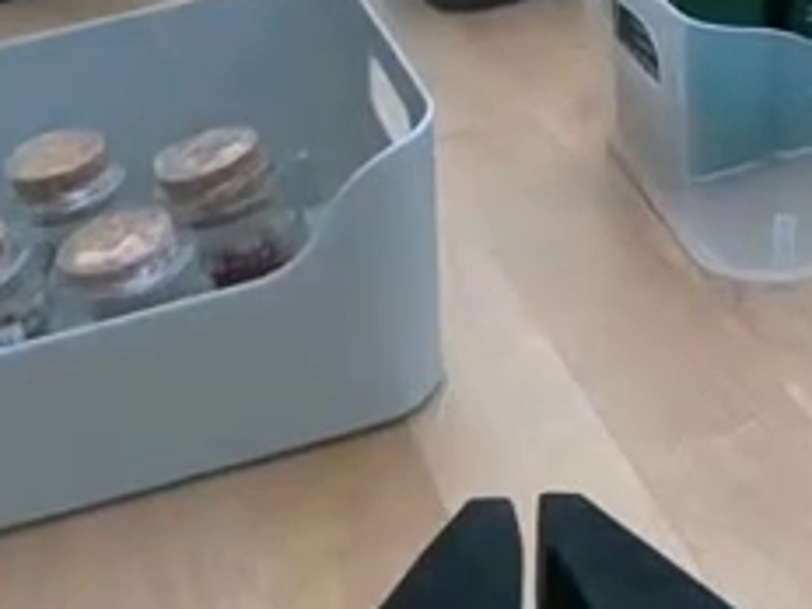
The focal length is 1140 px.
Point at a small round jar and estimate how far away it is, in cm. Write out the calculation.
Pixel: (215, 166)
Edge pixels: (188, 227), (274, 180)
Size in the image = √((274 − 188)² + (227 − 180)²) = 98 px
Actual size ≈ 2.5 cm
Distance = focal length × actual size ÷ size in the image = 1140 × 2.5 ÷ 98 = 29.1 cm
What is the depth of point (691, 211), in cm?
33.2
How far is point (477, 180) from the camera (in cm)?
40.0
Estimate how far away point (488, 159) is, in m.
0.41
